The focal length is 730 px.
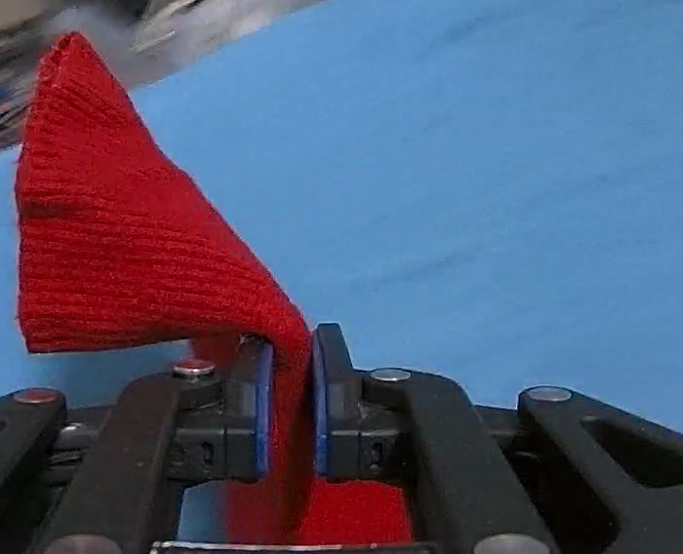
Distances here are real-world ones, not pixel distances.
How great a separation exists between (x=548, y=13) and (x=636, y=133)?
18.2 centimetres

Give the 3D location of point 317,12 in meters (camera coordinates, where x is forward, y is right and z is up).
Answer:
(0.521, -0.017, 0.200)

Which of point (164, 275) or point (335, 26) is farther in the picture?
point (335, 26)

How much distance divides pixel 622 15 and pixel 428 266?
1.576ft

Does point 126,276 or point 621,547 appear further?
point 126,276

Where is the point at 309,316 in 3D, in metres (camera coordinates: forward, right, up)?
(0.327, -0.014, -0.018)

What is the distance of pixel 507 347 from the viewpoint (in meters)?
0.34

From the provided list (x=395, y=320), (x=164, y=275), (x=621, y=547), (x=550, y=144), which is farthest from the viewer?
(x=550, y=144)

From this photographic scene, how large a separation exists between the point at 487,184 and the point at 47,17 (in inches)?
29.24

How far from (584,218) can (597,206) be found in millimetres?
20

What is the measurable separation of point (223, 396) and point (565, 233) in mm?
336

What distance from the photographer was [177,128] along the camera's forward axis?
1.277 ft

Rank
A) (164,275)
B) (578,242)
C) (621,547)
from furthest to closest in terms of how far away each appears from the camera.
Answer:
(578,242), (164,275), (621,547)

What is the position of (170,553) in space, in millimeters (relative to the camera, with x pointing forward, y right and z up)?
(66, -16, -28)

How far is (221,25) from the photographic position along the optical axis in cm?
81.7

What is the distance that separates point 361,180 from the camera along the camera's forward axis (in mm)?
400

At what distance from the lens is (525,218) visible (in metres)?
0.41

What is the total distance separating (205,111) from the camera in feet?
1.34

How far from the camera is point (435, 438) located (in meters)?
0.09

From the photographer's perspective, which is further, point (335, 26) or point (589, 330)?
point (335, 26)

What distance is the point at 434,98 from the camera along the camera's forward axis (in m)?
0.48

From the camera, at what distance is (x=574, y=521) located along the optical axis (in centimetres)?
8.0

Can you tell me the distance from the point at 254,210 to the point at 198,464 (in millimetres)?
269
